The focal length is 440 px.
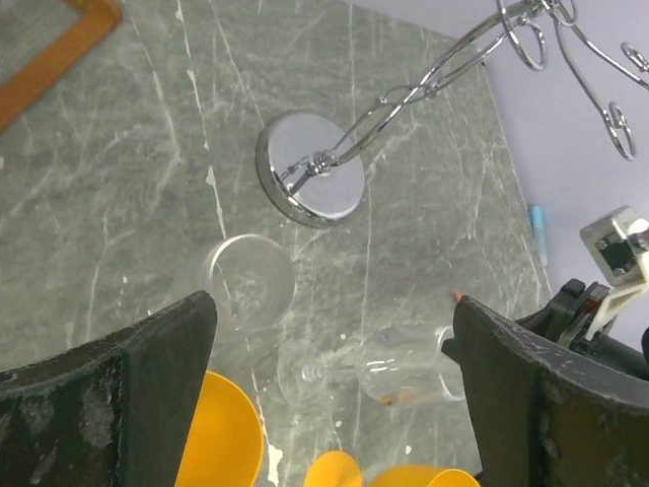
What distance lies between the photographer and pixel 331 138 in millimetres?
549

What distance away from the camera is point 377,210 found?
0.59 metres

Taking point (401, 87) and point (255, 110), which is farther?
point (401, 87)

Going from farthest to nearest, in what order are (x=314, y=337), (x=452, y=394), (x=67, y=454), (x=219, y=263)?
(x=314, y=337) → (x=452, y=394) → (x=219, y=263) → (x=67, y=454)

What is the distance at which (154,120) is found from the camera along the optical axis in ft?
1.48

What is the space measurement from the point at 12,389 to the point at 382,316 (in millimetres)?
496

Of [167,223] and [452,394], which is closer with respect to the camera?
[452,394]

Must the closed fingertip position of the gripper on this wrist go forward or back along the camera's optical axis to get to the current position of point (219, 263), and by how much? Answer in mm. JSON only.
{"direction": "forward", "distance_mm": 112}

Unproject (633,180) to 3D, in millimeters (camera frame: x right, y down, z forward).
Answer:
(519, -107, 700)

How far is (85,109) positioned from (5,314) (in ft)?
0.63

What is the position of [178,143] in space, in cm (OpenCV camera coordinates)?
(-14.8, -10.2, 45.8)

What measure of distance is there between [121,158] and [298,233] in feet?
0.64

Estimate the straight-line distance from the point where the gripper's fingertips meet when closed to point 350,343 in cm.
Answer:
37.3

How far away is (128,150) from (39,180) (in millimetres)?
79

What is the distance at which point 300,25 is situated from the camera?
598 mm

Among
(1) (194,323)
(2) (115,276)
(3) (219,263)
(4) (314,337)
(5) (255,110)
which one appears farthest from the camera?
(5) (255,110)

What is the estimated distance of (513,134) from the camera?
0.87 meters

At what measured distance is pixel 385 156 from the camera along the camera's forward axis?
62.5 centimetres

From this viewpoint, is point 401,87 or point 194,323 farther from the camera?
point 401,87

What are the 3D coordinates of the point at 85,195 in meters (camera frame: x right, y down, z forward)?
(-0.210, -0.042, 0.397)

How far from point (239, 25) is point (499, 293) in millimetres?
540

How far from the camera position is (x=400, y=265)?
0.58m

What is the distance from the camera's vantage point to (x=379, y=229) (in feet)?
1.91

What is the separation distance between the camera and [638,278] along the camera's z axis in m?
0.24

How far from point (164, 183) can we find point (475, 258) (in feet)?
1.54

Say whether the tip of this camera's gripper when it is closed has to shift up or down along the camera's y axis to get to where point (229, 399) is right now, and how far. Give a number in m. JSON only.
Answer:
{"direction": "down", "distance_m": 0.075}

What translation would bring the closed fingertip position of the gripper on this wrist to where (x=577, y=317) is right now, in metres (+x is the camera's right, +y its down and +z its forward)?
(0.157, 0.028, 0.117)
